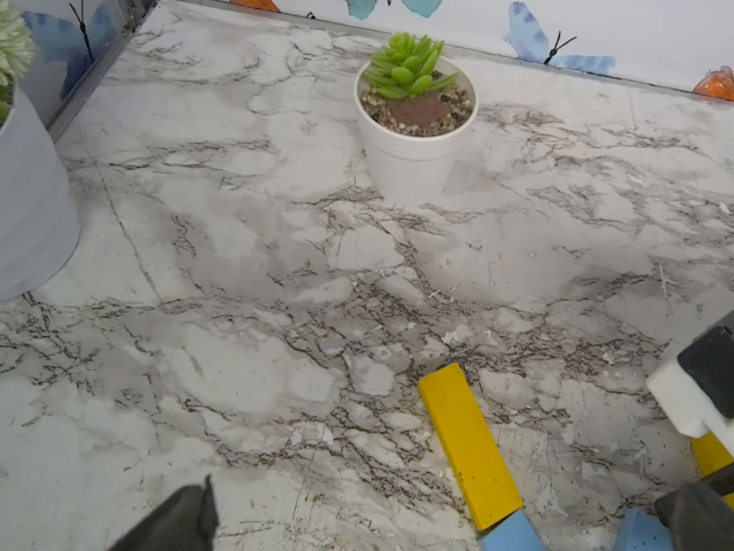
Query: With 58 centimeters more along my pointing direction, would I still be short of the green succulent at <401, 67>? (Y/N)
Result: N
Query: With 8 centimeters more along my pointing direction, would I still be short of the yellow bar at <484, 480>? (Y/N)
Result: Y
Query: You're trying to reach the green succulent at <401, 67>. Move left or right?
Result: left
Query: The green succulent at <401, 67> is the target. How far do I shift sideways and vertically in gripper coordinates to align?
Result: left by 2.1 centimeters, up by 4.0 centimeters
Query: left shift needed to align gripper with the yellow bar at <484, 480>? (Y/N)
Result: N
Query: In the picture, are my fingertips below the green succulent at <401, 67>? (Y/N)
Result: Y
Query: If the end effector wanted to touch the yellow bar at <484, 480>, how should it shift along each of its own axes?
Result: right by 3.1 centimeters, down by 16.4 centimeters, forward by 12.9 centimeters
